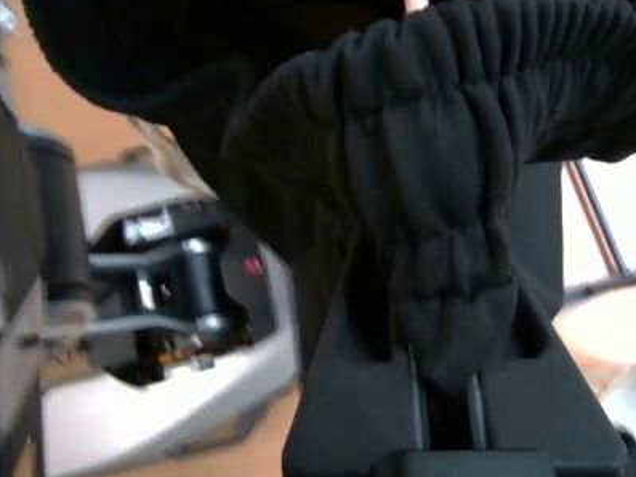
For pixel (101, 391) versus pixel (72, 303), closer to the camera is pixel (72, 303).
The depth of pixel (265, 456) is 118 cm.
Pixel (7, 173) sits 41 cm from the camera.
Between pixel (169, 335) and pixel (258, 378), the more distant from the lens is pixel (169, 335).
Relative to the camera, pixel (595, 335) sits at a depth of 105 cm.
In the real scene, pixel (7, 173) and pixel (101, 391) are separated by 69 cm, point to point.
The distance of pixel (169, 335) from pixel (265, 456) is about 35 cm.
